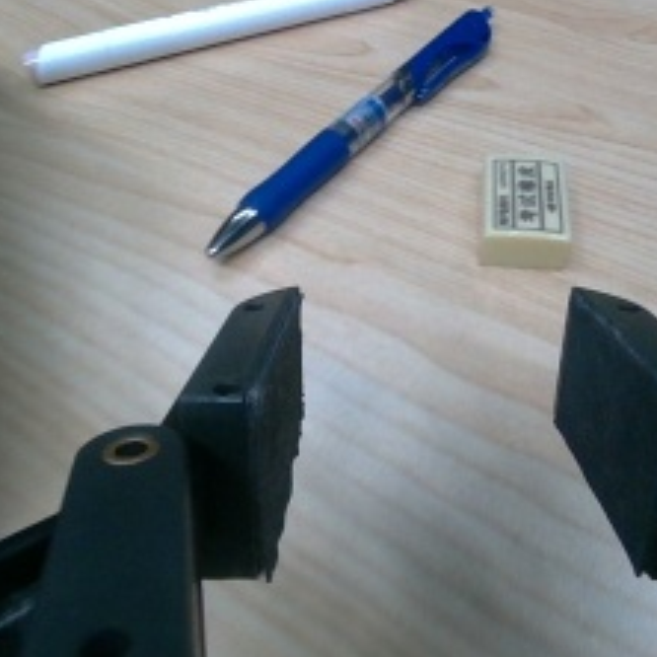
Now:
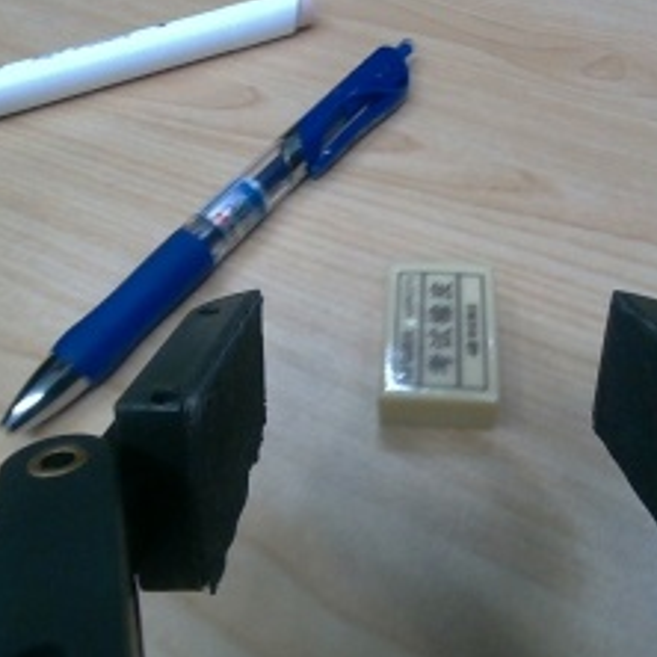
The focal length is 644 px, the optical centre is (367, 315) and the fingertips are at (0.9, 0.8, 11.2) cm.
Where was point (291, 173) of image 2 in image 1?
[403, 97]
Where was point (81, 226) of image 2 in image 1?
[239, 133]
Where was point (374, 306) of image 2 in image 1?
[471, 191]
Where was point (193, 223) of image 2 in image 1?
[336, 125]
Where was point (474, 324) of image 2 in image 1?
[552, 193]
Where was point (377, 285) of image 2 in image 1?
[472, 178]
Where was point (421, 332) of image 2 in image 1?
[513, 196]
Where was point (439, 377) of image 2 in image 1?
[528, 223]
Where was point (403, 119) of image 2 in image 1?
[485, 67]
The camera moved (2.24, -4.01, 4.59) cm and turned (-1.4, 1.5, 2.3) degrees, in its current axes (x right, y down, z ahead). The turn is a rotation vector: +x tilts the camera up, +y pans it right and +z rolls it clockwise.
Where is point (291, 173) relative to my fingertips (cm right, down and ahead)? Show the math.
Match in image 1: (403, 97)
Lens distortion: small
Corrected for the turn = (403, 97) rotated by (1.4, -1.5, -2.3) degrees = (377, 79)
Shift in y = 79 - 173 = -94 px
Pixels from centre = 79 - 315 = -236 px
Depth = (focal length · move down - pixels from centre · move ahead) / shift = (644 · (-4.01) - (-236) · 4.59) / (-94) = (-2582.44 - (-1083.24)) / (-94) = -1499.2 / (-94) = 15.9 cm
Right of the camera = (x - centre x) · depth / focal length = (291 - 367) · 15.9 / 644 = -1.9 cm
Down from the camera = (y - centre y) · depth / focal length = (173 - 315) · 15.9 / 644 = -3.5 cm
Offset = (right, down, depth) - fingertips = (-1.9, -3.5, 15.9) - (0.9, 0.8, 11.2) = (-2.8, -4.3, 4.7) cm
Between the fingers? no
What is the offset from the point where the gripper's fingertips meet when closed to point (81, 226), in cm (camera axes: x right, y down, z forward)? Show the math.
Match in image 1: (239, 133)
Lens distortion: small
Corrected for the turn = (239, 133) rotated by (1.4, -1.5, -2.3) degrees = (213, 120)
Shift in x = 213 - 81 = 132 px
Pixels from centre = 213 - 367 = -154 px
Depth = (focal length · move right - pixels from centre · move ahead) / shift = (644 · 2.24 - (-154) · 4.59) / 132 = (1442.56 - (-706.86)) / 132 = 2149.42 / 132 = 16.3 cm
Right of the camera = (x - centre x) · depth / focal length = (81 - 367) · 16.3 / 644 = -7.2 cm
Down from the camera = (y - centre y) · depth / focal length = (226 - 315) · 16.3 / 644 = -2.3 cm
Offset = (right, down, depth) - fingertips = (-7.2, -2.3, 16.3) - (0.9, 0.8, 11.2) = (-8.1, -3.1, 5.1) cm
Between the fingers? no
